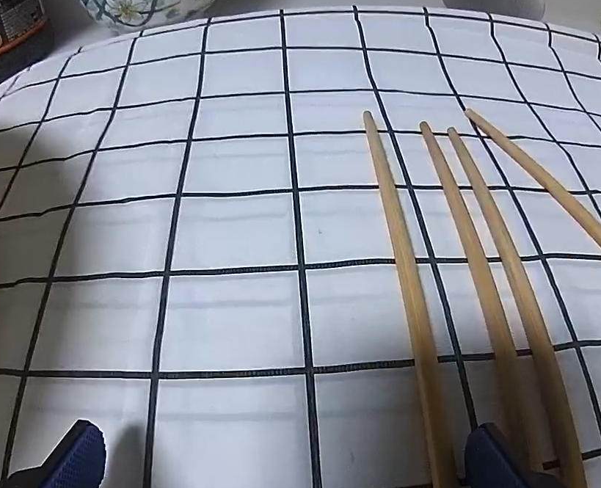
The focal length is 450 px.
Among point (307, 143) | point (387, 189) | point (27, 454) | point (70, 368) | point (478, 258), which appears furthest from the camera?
point (307, 143)

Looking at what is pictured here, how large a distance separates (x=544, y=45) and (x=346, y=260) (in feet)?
0.79

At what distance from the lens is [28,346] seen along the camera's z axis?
5.19 inches

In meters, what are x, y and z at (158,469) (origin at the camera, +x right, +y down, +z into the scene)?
(-0.039, 0.061, 0.108)

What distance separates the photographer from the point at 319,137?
0.20 m

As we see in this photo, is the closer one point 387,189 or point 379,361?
point 379,361

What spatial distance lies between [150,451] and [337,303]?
0.07m

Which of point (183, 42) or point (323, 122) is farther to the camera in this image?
point (183, 42)

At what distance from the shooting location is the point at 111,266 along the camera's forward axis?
0.509 ft

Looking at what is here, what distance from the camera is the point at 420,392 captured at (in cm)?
12.4

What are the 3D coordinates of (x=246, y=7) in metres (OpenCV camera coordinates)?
(-0.042, -0.196, 0.334)

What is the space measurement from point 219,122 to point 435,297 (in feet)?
0.44

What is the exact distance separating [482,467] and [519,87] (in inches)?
9.18

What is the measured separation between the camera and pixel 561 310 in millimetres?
143

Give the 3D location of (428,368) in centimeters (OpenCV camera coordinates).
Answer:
(3.9, 3.7, 12.8)

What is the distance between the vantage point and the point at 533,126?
219mm

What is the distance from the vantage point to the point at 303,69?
9.52 inches

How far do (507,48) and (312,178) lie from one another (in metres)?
0.19

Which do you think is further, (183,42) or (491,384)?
(183,42)

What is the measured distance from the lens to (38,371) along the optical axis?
126mm

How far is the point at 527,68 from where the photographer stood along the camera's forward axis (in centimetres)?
25.5

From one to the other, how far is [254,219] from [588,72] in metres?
0.27

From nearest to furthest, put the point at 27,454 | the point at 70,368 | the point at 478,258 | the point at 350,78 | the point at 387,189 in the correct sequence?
the point at 27,454 → the point at 70,368 → the point at 478,258 → the point at 387,189 → the point at 350,78
